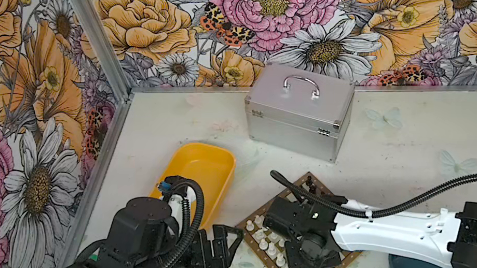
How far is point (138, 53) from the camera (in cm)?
118.5
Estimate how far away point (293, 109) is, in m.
0.988
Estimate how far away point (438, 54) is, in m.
1.200
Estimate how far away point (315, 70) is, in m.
1.238
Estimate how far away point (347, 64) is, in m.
1.223
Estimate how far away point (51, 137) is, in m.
0.917
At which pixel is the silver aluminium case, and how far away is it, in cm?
(285, 107), 99.3 cm
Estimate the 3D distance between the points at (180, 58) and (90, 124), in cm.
31.8
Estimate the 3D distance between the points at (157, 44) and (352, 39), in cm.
57.3
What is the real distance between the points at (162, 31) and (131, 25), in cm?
8.5
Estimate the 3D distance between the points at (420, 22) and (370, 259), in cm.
66.5
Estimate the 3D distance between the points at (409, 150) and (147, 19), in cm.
81.9
